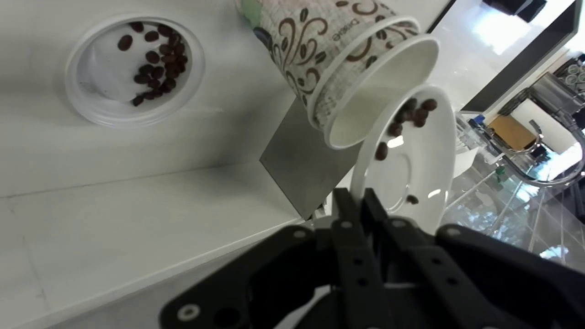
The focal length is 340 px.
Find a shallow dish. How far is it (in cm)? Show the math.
Location: (108, 75)
Edge pixels: (65, 70), (204, 70)
Apparent size = 204 − 65 = 139 px
Actual size ≈ 9.2 cm
Depth = focal length × actual size ÷ apparent size = 340 × 9.2 ÷ 139 = 22.5 cm
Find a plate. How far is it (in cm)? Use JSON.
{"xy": [423, 157], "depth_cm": 21.6}
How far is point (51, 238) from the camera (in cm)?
27.1
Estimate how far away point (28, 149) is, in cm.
24.2
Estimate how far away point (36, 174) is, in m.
0.265
